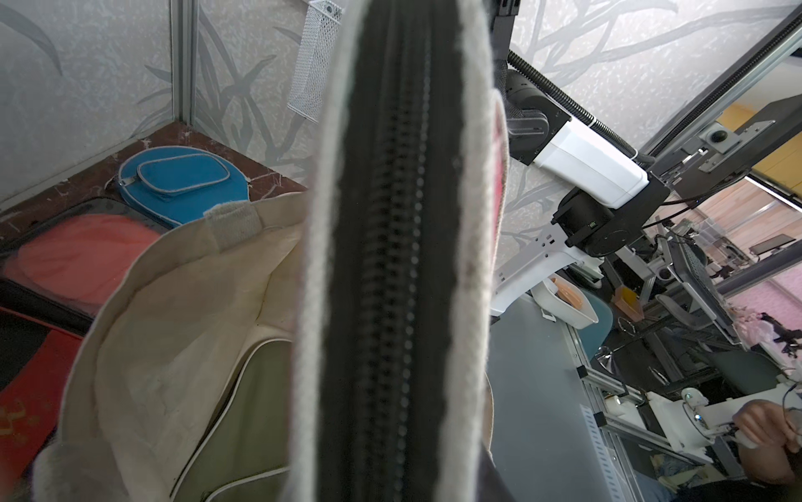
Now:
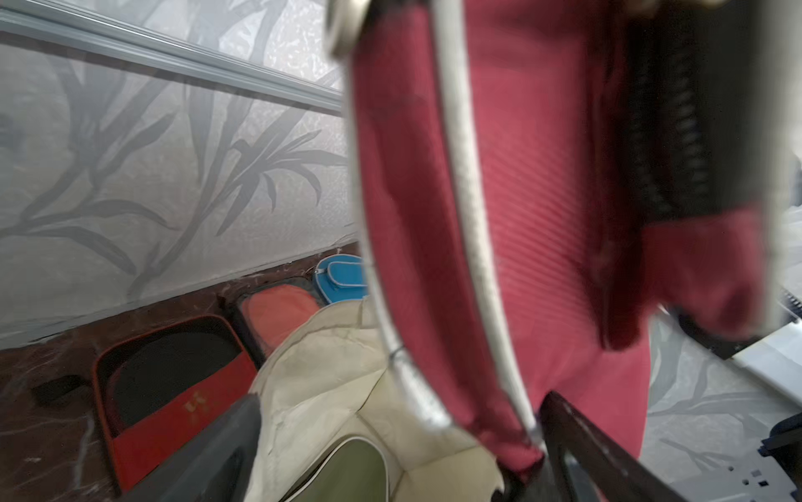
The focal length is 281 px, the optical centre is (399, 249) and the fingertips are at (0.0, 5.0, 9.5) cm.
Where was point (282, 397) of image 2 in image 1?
[144, 368]
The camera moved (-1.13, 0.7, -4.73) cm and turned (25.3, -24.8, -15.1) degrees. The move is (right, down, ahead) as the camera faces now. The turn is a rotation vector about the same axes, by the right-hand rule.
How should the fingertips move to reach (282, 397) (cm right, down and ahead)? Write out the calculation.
Same point in image 1: (144, 368)
Lens distortion: small
Corrected for the turn = (144, 368) rotated by (-25.3, 24.8, 15.1) degrees = (245, 430)
Shift in x = 245 − 282 = -37 px
Pixels from centre = 245 − 399 = -154 px
Depth = (focal length × move right − pixels from centre × move ahead) ÷ shift = (281 × (-1.13) − (-154) × (-4.73)) ÷ (-37) = (-317.53 − 728.42) ÷ (-37) = -1045.95 ÷ (-37) = 28.3 cm
Right of the camera ≈ -11.8 cm
Down from the camera ≈ 14.0 cm
Offset = (right, down, depth) − fingertips = (-11.8, 14.0, 28.3) − (0.0, 5.0, 9.5) = (-11.8, 9.0, 18.8) cm
Would the fingertips close on that exact spot? no
